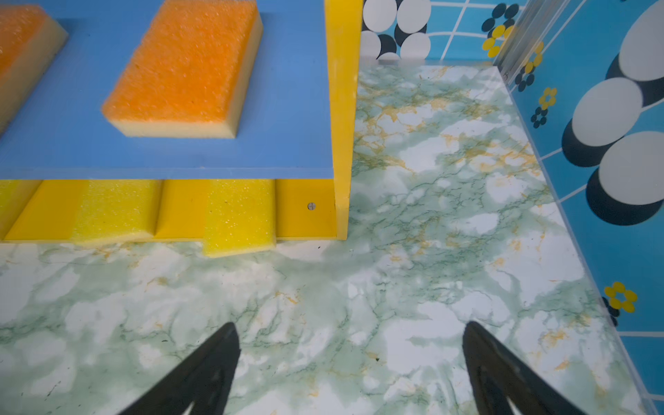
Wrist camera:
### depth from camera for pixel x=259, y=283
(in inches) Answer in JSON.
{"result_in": 10.1}

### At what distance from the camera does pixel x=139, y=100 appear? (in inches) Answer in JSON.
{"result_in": 5.6}

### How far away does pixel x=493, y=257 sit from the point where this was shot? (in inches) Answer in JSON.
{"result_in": 11.2}

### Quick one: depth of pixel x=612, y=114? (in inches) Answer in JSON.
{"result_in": 11.7}

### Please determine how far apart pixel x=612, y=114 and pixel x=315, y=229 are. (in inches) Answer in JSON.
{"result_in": 15.9}

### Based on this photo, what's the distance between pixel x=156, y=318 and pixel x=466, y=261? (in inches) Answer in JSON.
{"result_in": 13.6}

